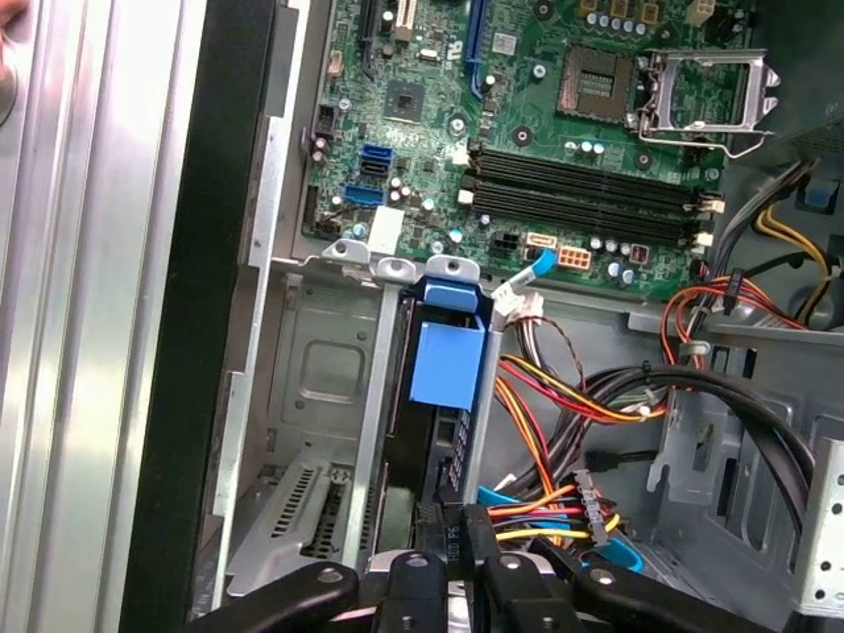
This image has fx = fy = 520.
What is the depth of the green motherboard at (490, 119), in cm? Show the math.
Physical span ≈ 23.9 cm
Edge pixels: (321, 95), (721, 153)
Apparent span = √((721 − 321)² + (153 − 95)²) = 404 px
Depth = focal length × physical span ÷ apparent span = 520 × 23.9 ÷ 404 = 30.8 cm
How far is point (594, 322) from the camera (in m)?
0.33
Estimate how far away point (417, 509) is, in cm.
16.6
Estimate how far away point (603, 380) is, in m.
0.28
